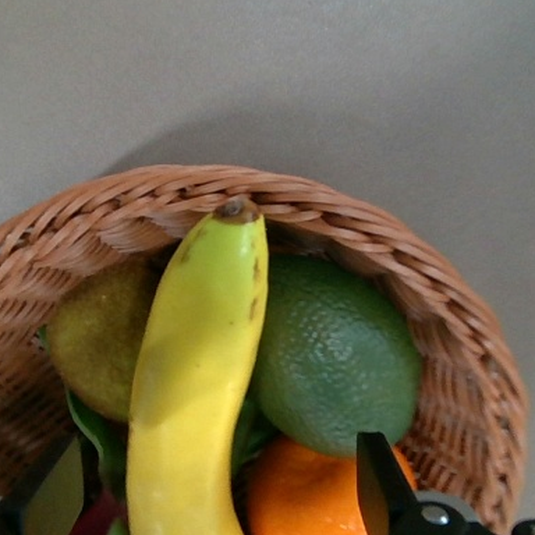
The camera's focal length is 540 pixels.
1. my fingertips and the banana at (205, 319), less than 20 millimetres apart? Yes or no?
No
